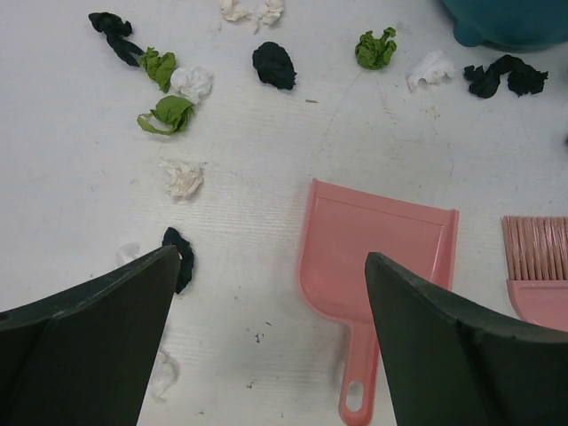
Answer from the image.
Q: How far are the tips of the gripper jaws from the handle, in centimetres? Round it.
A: 19
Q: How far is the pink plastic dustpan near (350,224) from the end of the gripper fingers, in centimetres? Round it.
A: 20
